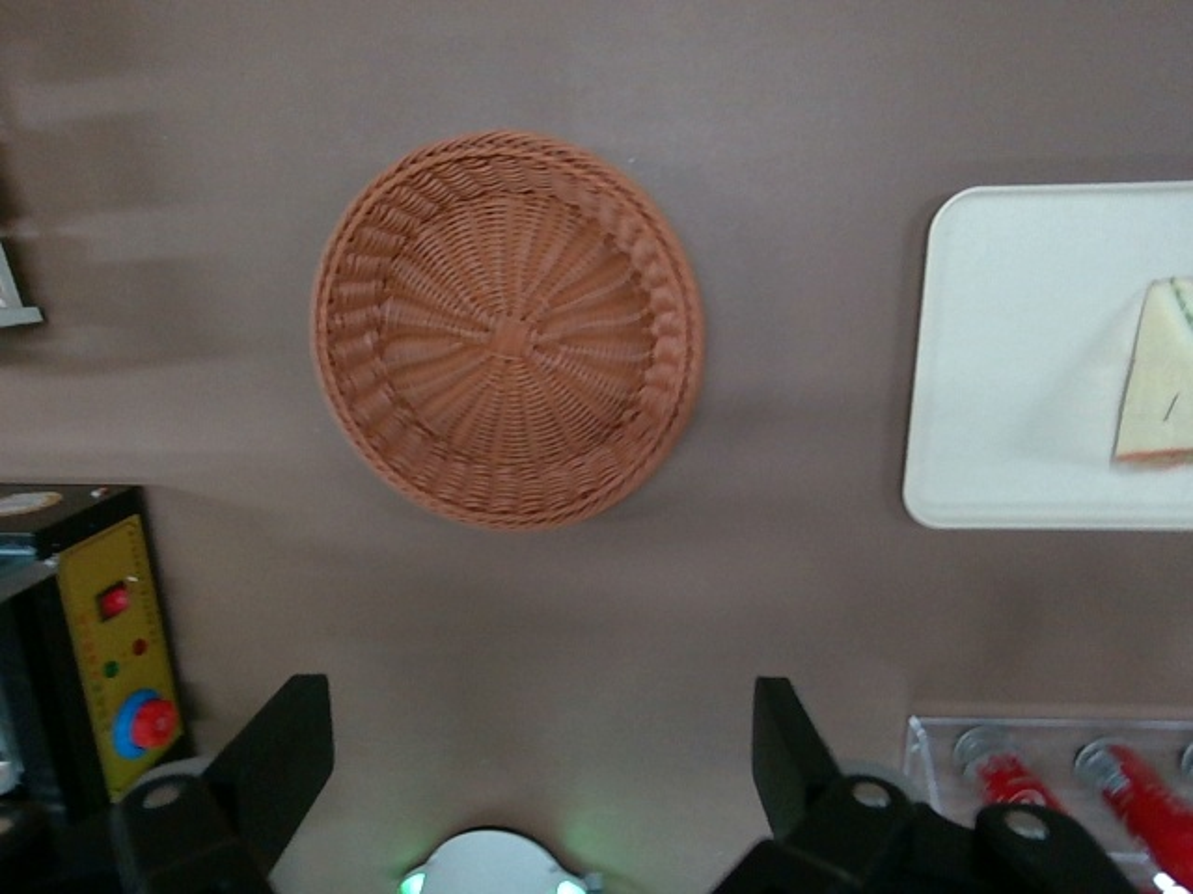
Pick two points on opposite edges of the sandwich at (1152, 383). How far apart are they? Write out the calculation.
Real size ≈ 14.4 cm
Edges: (1152, 284), (1152, 466)
Size in pixels = 466 - 284 = 182 px
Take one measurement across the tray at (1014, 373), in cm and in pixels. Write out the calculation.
Real size ≈ 26.8 cm
Edges: (1047, 187), (1047, 528)
Size in pixels = 528 - 187 = 341 px
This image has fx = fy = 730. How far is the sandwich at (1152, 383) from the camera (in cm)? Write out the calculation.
Depth = focal length * real size / size in pixels = 730 * 14.4 / 182 = 57.8 cm
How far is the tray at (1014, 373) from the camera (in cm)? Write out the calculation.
Depth = focal length * real size / size in pixels = 730 * 26.8 / 341 = 57.4 cm
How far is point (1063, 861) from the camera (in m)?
0.09
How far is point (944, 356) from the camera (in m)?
0.56
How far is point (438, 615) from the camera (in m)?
0.66
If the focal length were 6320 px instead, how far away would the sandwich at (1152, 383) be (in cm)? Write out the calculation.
Depth = focal length * real size / size in pixels = 6320 * 14.4 / 182 = 500.0 cm
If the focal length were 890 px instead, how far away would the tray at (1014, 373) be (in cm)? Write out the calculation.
Depth = focal length * real size / size in pixels = 890 * 26.8 / 341 = 69.9 cm
